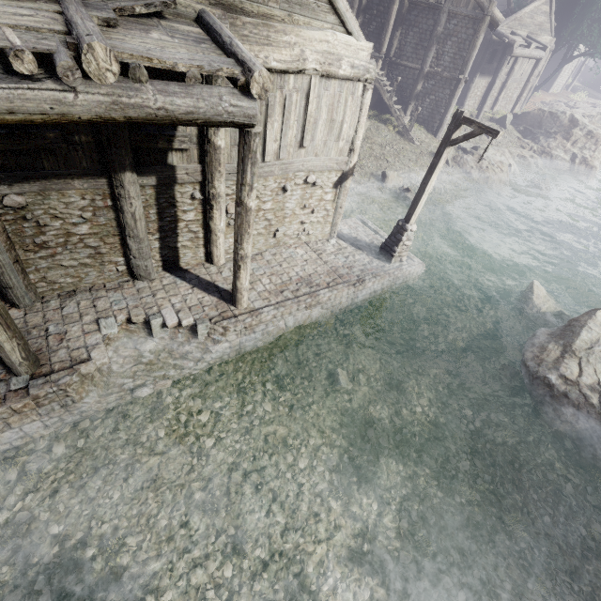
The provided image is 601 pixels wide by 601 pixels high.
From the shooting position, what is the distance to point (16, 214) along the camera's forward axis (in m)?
6.11

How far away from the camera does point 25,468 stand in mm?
5977

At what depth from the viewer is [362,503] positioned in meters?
6.60

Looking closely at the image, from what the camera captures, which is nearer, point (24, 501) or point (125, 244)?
point (24, 501)

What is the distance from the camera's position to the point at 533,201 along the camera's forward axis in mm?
20125

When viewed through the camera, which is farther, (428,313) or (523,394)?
(428,313)

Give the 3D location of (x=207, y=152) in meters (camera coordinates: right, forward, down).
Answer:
(-2.23, 7.17, -3.53)

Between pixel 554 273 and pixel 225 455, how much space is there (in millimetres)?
16976

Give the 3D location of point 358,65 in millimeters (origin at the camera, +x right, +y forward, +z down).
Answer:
(1534, 7984, -6250)

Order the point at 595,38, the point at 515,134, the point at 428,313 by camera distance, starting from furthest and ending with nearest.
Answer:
the point at 595,38, the point at 515,134, the point at 428,313

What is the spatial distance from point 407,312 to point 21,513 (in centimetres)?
1119

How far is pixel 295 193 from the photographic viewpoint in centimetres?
981

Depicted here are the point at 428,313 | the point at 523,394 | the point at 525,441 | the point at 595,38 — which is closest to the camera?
the point at 525,441

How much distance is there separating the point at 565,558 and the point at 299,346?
7.59 m

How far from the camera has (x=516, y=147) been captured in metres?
24.8

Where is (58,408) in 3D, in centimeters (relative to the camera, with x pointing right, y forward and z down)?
(-503, 625, 224)

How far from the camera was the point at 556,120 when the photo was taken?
24.8m

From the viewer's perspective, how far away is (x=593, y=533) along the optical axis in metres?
6.80

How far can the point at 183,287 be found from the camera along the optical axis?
852 cm

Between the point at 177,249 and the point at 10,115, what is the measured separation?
201 inches

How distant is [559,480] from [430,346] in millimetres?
4499

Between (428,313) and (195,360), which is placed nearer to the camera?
(195,360)

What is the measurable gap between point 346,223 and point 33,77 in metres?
11.0
